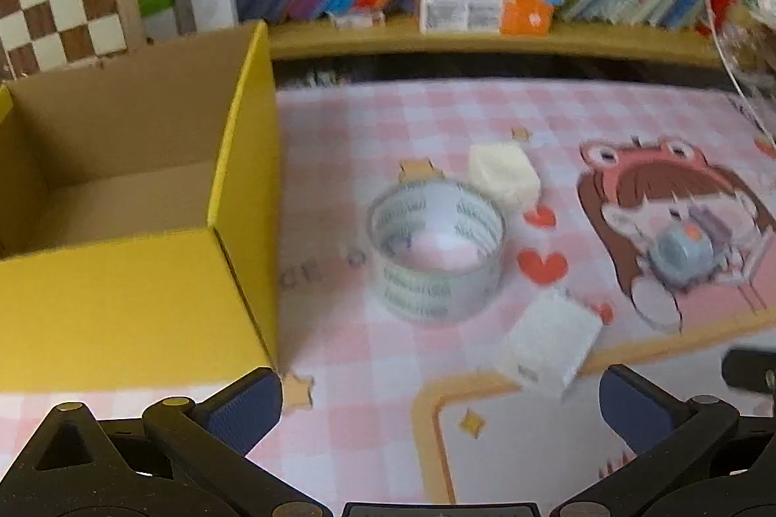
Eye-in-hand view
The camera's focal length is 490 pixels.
To set a block down between the white plug adapter and the grey toy truck in the image, which side of the grey toy truck should it go on, right or left? -> left
If a robot that mixes up left and right were told to grab the one on the left in this view, which of the cream cube @ (503, 175) or the grey toy truck would it grab? -> the grey toy truck
Measured horizontally, which side edge of the photo is a longer distance from the white plug adapter: left or right? -> left
